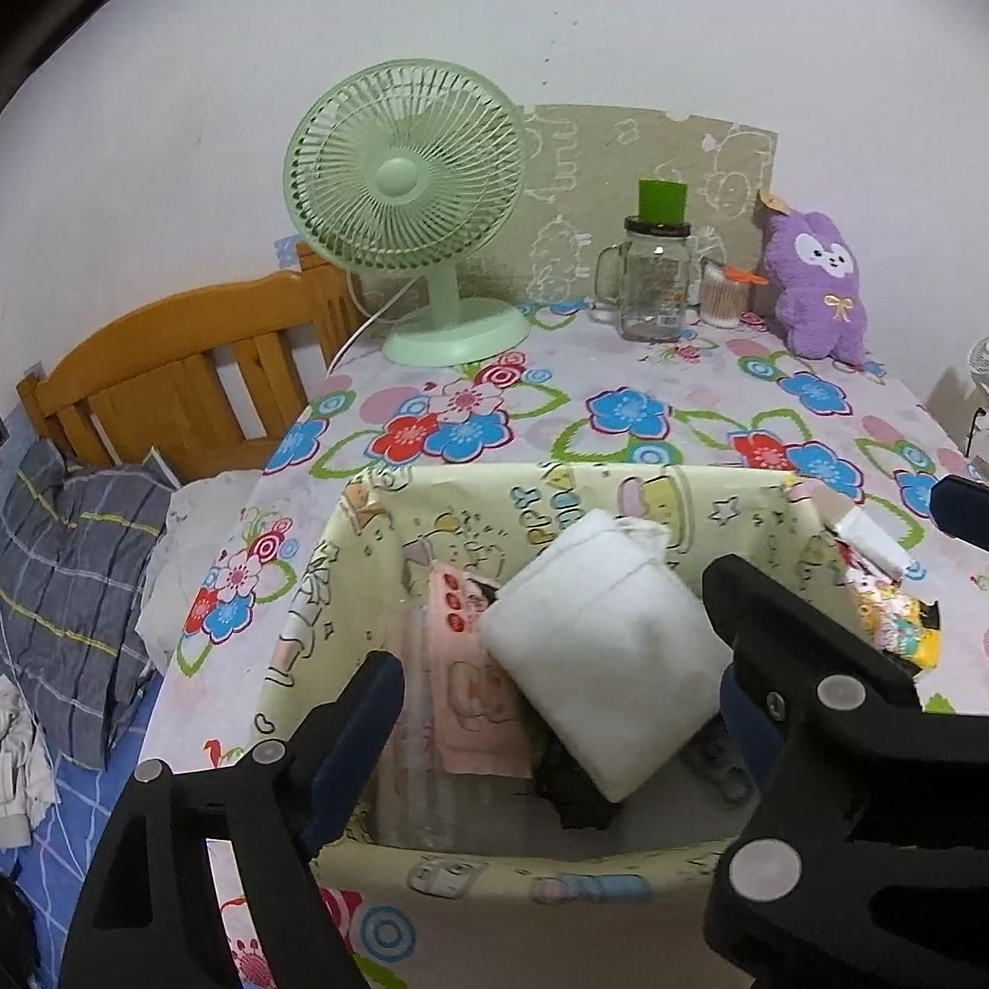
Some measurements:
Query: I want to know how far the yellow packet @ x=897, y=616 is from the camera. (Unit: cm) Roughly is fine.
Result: About 22 centimeters from the camera.
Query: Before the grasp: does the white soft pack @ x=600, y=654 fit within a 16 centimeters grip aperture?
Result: Yes.
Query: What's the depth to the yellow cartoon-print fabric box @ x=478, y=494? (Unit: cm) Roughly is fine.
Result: The depth is 19 centimeters.
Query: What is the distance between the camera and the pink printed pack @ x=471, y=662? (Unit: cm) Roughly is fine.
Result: About 17 centimeters.
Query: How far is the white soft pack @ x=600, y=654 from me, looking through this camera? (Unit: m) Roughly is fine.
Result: 0.15 meters.
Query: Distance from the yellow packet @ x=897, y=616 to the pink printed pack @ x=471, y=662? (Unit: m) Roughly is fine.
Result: 0.23 meters
